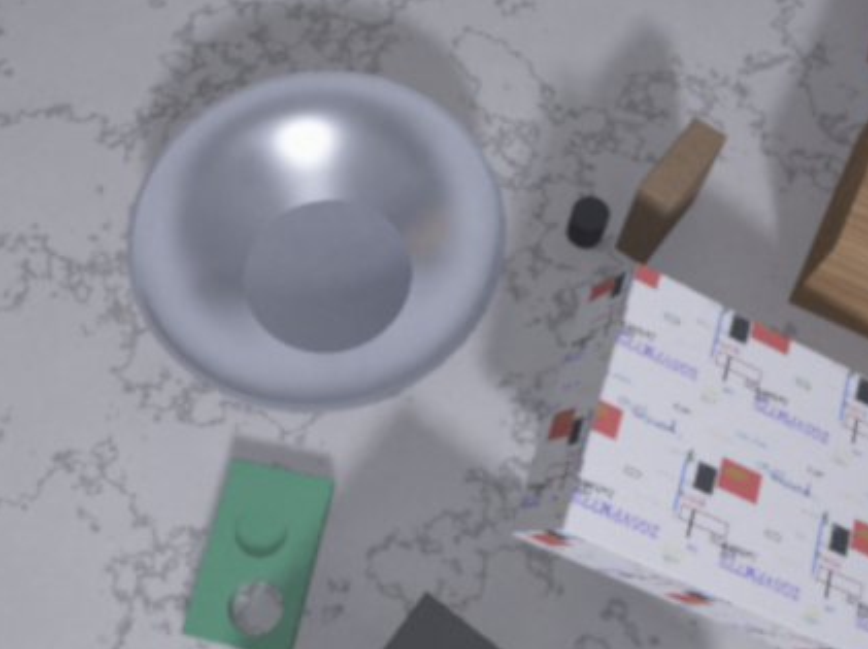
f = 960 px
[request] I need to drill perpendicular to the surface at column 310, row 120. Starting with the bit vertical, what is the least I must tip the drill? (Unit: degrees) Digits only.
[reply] 53
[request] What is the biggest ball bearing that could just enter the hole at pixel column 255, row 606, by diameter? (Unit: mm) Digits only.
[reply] 24
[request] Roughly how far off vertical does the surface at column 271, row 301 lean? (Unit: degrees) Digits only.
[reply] 90
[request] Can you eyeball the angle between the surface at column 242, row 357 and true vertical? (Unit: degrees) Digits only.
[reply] 50
